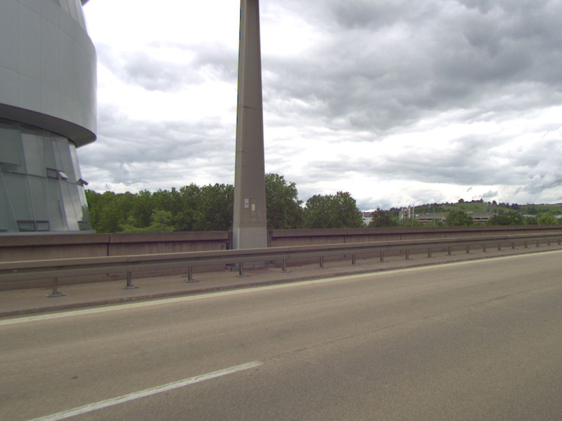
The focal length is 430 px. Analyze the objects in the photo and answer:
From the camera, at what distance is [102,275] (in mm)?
8982

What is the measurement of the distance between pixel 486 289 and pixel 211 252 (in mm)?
5722

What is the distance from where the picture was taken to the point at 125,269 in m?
8.01

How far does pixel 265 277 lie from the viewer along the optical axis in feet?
31.5

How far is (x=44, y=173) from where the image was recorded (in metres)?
29.1

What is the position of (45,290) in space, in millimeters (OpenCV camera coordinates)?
(-4342, 1422, 7835)

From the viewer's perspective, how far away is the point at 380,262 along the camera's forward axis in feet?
42.4

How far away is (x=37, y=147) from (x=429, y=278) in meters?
28.2

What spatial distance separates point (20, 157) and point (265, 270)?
23.5m

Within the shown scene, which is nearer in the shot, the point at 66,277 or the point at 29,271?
the point at 29,271

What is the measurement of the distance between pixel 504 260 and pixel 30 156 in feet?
92.1

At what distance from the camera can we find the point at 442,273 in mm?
11111

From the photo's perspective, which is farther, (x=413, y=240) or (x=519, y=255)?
(x=519, y=255)

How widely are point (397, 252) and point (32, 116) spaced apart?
80.7 feet

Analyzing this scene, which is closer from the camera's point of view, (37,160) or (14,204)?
(14,204)

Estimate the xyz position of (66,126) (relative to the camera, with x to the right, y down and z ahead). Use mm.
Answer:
(-15697, -5943, 31131)

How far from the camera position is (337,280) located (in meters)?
9.86

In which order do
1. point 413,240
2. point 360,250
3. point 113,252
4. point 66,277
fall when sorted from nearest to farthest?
point 66,277 → point 113,252 → point 360,250 → point 413,240

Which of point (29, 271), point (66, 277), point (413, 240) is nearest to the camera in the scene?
point (29, 271)

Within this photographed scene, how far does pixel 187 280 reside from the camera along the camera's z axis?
9.11 meters

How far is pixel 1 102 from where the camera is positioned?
2448cm

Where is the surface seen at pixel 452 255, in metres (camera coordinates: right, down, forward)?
(6.06, 1.54, 15.11)

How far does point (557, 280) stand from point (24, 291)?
1125 centimetres
